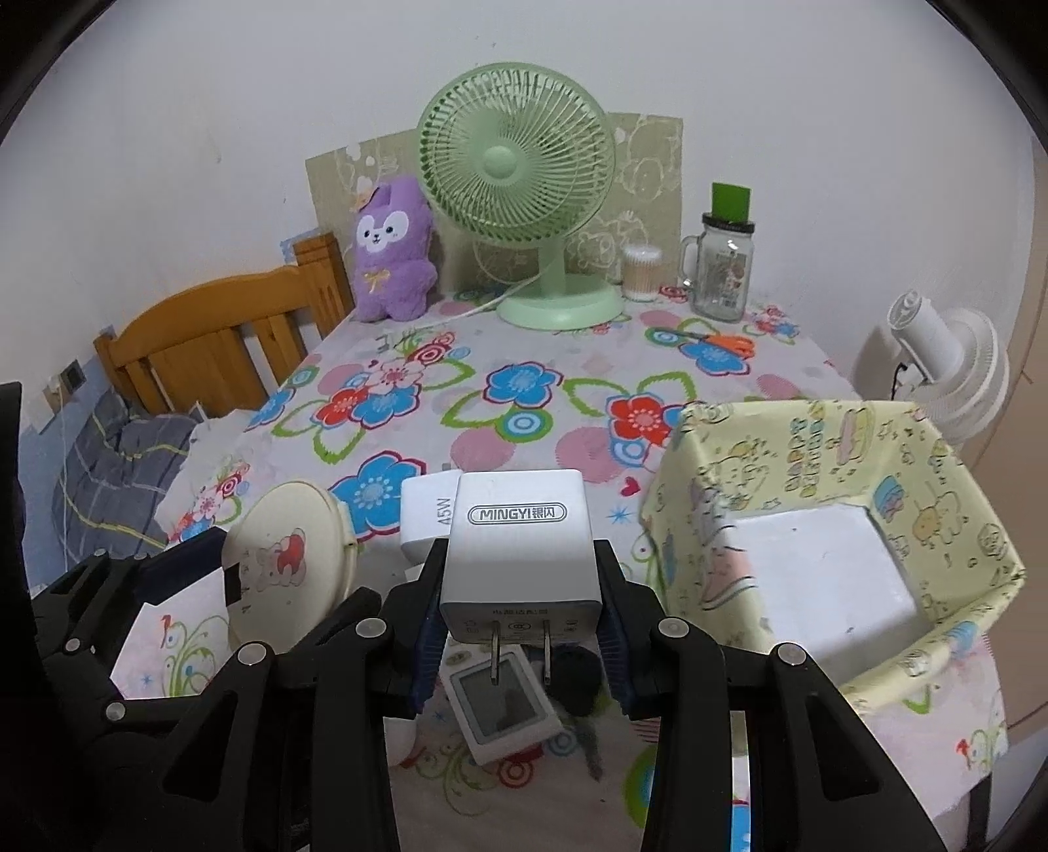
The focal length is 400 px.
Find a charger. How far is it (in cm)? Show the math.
Location: (522, 580)
Edge pixels: (443, 578), (597, 573)
Apparent span = √((597 - 443)² + (578 - 573)²) = 154 px
Physical span ≈ 3.8 cm
Depth = focal length · physical span / apparent span = 400 · 3.8 / 154 = 9.9 cm
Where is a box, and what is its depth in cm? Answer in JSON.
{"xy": [747, 457], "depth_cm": 20.4}
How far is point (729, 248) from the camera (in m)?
0.414
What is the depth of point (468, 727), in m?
0.153
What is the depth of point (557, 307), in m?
0.479
